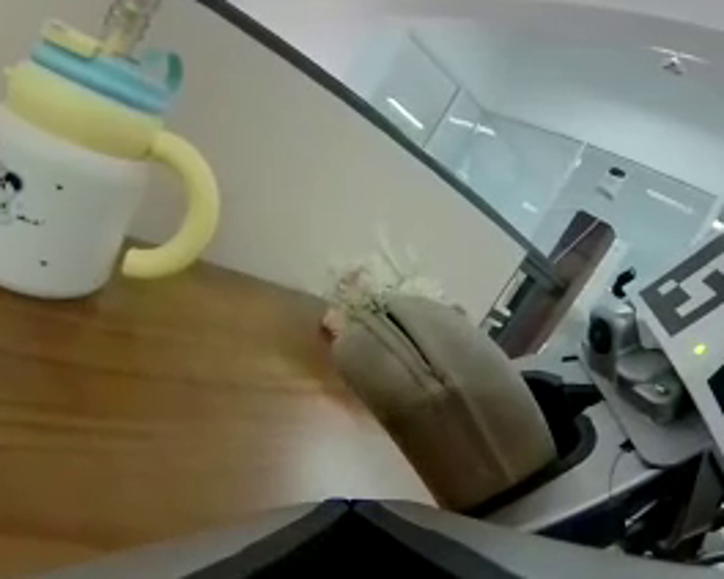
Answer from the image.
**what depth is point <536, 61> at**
340.5 cm.

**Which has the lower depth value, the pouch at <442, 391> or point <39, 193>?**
The pouch at <442, 391>.

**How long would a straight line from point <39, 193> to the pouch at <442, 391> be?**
24.7 cm.

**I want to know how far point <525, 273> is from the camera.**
126.9 cm.

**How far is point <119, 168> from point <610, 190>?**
153.7 cm.

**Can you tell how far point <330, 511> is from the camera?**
9.6 cm.

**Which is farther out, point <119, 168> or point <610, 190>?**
Point <610, 190>.

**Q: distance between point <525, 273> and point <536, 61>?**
315.2 cm.

